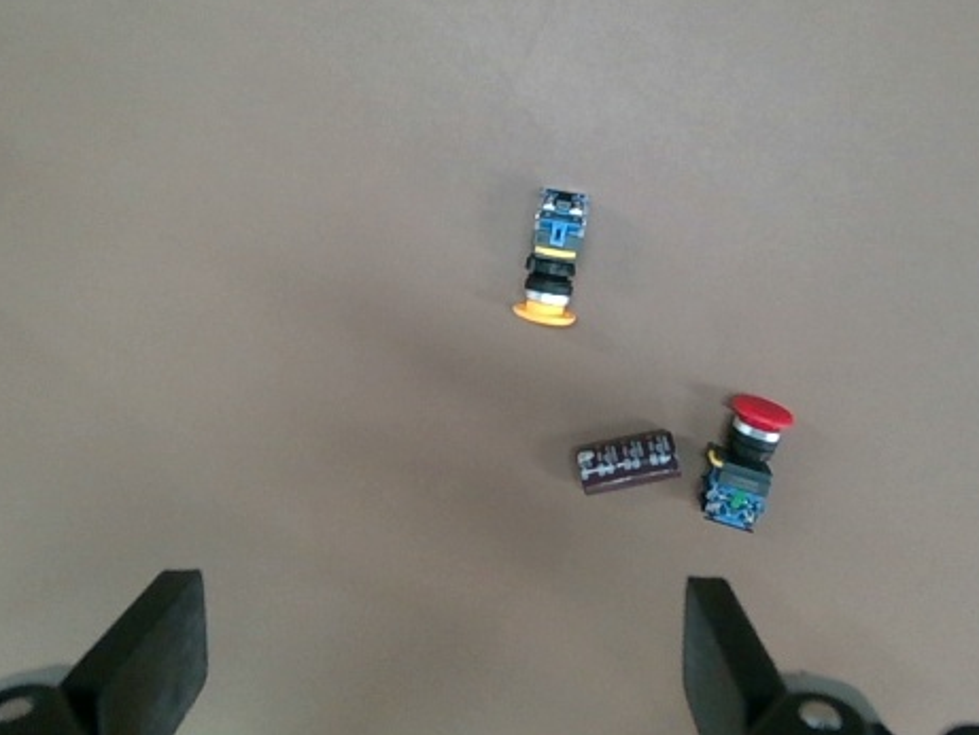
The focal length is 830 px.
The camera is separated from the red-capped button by 50 centimetres.
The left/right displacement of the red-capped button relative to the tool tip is 16 centimetres right.
